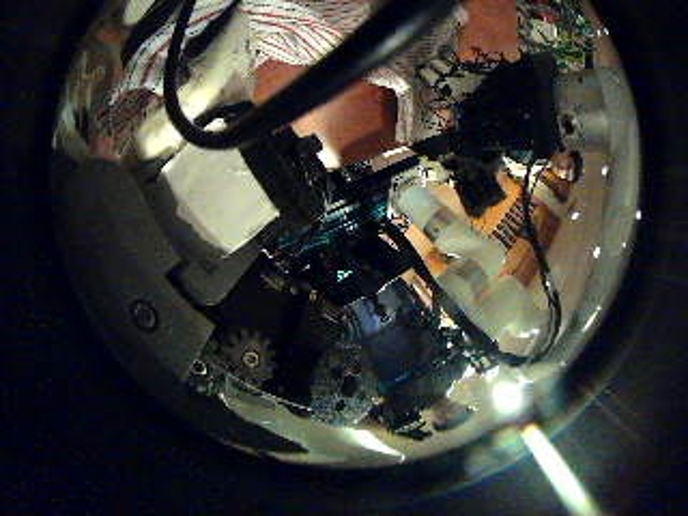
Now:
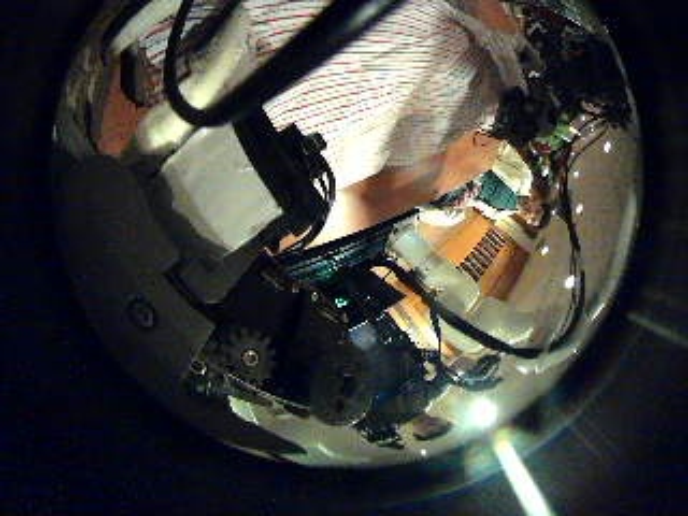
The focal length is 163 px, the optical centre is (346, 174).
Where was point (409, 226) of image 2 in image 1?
[411, 181]
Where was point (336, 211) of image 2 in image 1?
hidden
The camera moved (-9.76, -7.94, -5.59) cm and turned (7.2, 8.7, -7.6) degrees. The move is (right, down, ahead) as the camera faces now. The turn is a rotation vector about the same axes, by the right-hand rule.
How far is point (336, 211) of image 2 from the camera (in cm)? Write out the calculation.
In image 1: hidden, so can't triangulate
Depth by eye: about 23.5 cm
